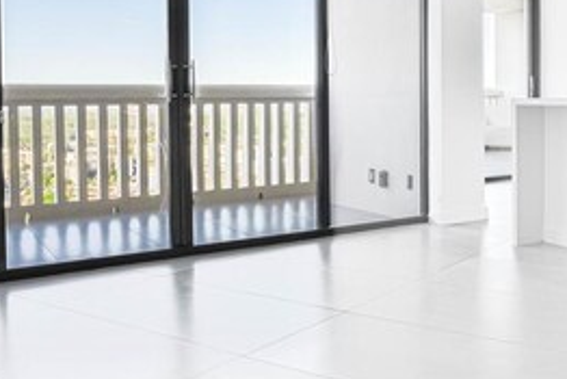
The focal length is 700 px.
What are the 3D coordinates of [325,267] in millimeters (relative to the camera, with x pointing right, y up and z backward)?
(249, -422, -3958)

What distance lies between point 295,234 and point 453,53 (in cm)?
176

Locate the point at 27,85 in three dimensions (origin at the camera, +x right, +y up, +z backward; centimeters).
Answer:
(-138, 59, -419)

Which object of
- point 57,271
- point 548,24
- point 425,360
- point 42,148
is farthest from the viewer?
point 548,24

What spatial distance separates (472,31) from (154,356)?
11.5 feet

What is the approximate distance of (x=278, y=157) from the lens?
212 inches

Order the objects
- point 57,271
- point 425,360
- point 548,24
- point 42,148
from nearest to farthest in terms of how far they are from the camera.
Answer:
point 425,360 → point 57,271 → point 42,148 → point 548,24

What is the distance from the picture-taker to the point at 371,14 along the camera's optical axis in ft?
16.3

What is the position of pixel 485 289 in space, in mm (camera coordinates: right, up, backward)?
(982, -483, -3339)

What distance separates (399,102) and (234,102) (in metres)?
1.19

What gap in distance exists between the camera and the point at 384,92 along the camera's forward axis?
16.7 feet

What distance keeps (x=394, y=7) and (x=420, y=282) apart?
238cm

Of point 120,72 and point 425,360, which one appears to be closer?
point 425,360

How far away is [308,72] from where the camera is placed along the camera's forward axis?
474 centimetres

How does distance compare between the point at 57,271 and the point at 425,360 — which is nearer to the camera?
the point at 425,360

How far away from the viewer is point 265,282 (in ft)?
12.1

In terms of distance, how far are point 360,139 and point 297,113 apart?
53 centimetres

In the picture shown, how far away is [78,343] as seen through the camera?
9.55 ft

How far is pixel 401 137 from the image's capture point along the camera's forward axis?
5.16 meters

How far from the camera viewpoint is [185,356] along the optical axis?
8.81ft

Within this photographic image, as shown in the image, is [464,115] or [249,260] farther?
[464,115]

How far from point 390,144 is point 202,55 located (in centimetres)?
156

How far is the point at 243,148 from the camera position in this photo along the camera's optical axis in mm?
5253
